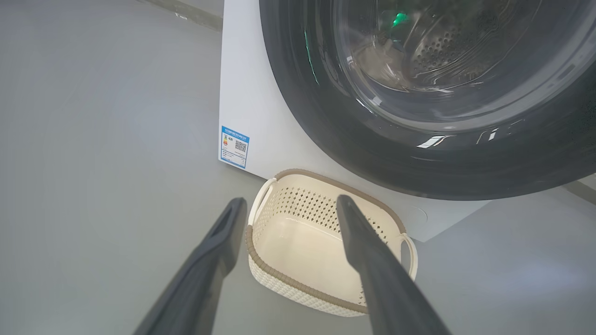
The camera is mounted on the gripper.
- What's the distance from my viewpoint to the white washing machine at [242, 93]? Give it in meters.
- around 0.413 meters
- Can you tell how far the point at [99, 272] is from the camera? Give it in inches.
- around 14.1 inches
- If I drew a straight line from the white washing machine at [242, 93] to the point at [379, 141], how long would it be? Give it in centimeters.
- around 25.5 centimeters
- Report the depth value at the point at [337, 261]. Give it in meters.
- around 0.497 meters
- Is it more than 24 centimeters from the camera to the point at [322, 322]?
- yes
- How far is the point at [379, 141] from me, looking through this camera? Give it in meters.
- around 0.366 meters
